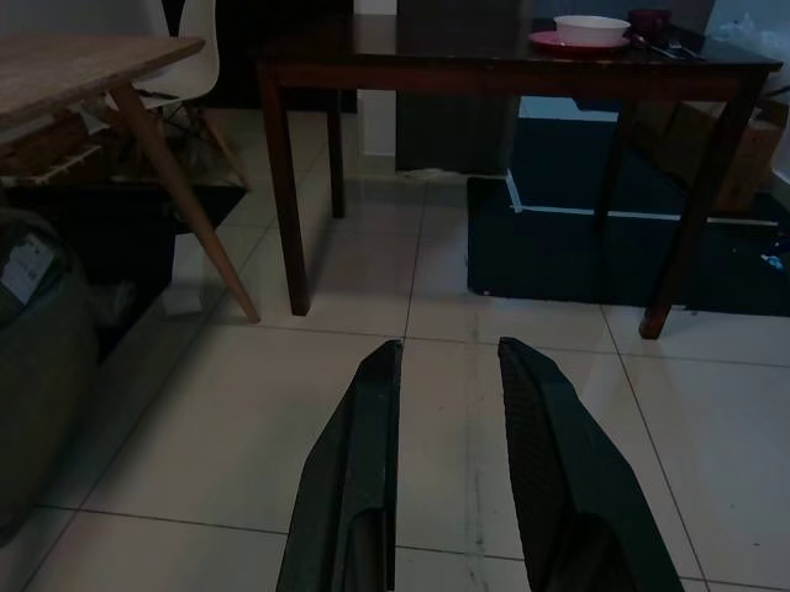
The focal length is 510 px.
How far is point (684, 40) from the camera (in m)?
1.068
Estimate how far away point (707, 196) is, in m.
1.053
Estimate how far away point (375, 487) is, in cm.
6.7
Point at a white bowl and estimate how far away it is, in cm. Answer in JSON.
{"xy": [577, 30], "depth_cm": 98.0}
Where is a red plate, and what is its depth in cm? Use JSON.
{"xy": [547, 40], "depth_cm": 104.3}
